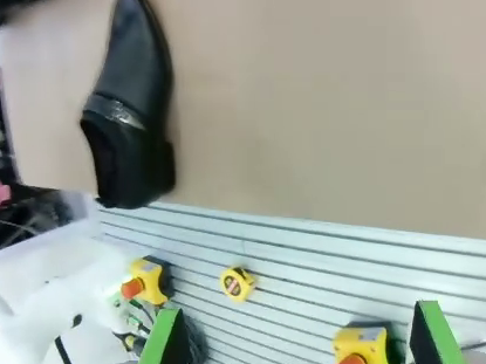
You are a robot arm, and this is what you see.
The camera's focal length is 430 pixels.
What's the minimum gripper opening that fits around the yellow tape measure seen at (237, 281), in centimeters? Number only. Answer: 6.0
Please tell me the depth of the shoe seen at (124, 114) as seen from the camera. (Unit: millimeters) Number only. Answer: 461
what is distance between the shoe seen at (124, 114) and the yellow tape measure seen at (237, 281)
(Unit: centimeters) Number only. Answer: 36.4
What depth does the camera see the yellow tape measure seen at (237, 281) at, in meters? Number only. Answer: 0.712
